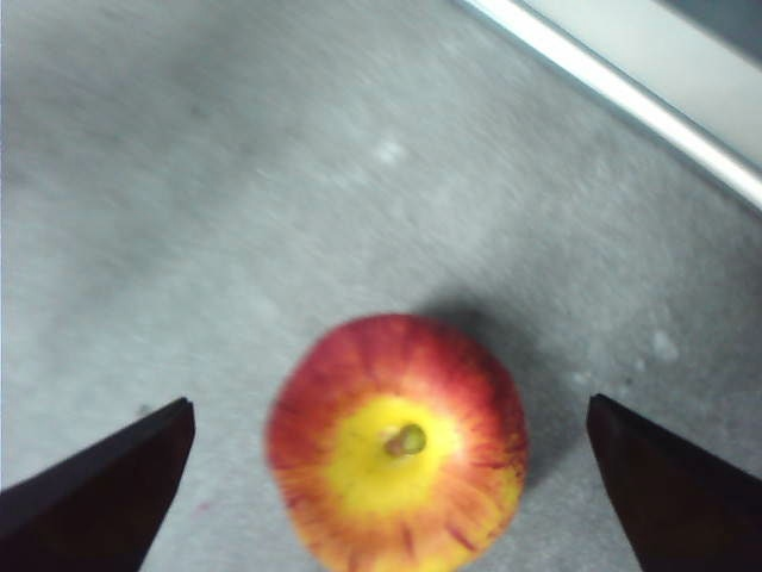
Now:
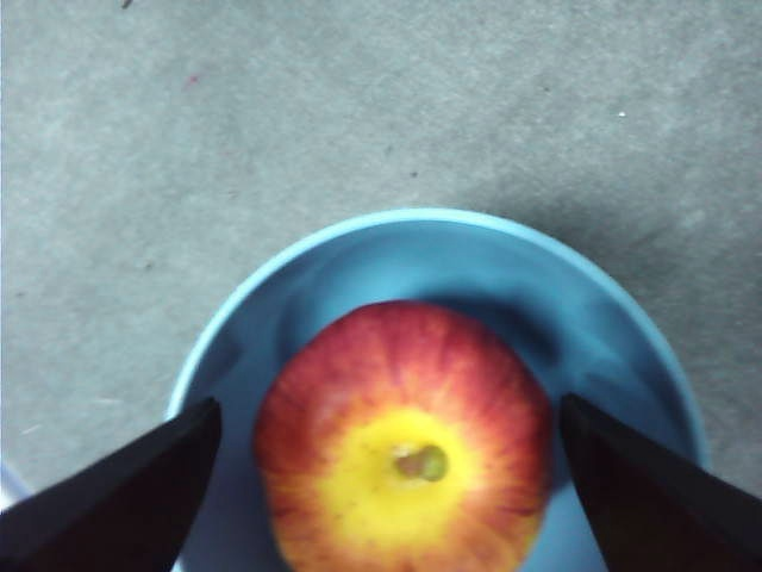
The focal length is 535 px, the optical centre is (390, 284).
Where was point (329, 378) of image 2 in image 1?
moved
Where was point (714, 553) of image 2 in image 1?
on the gripper
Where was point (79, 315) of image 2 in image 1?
out of view
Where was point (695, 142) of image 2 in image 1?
out of view
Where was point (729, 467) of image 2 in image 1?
out of view
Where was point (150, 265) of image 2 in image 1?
out of view
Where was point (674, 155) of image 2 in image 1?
out of view
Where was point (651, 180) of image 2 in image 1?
out of view
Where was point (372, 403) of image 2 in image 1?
moved
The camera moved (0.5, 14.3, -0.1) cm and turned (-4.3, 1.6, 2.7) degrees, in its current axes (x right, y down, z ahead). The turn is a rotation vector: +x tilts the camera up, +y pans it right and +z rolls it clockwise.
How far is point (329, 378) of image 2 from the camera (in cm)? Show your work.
In image 1: it moved, so can't triangulate
Depth ≈ 11.2 cm
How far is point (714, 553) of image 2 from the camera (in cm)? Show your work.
In image 1: it moves with the camera, so can't triangulate
Depth ≈ 7.3 cm
